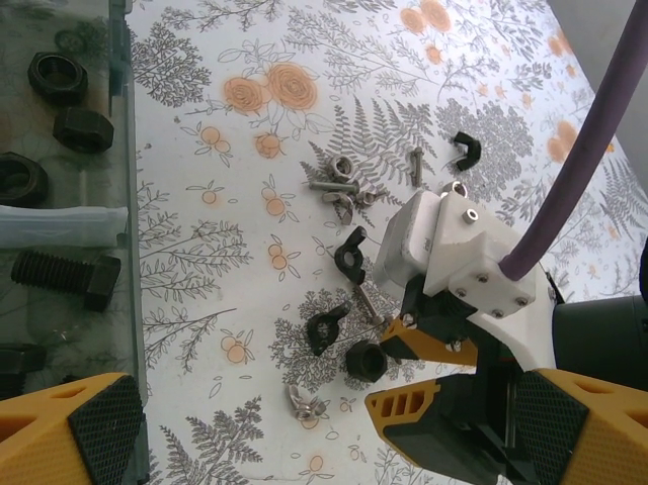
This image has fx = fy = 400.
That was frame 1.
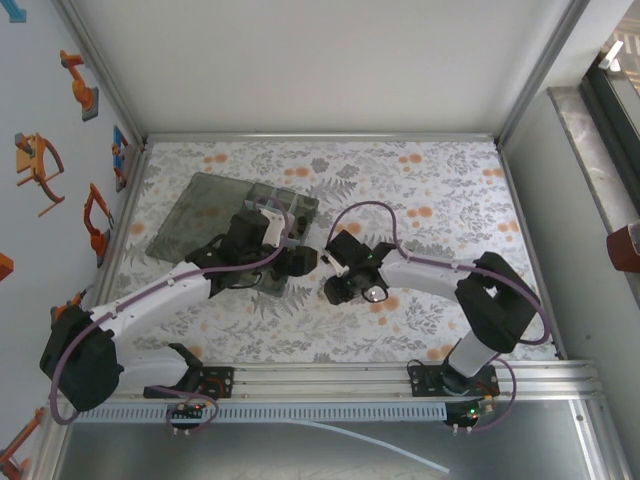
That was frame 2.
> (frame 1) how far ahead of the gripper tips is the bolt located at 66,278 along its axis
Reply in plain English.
Close to 3 inches.
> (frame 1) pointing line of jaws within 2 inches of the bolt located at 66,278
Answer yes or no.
No
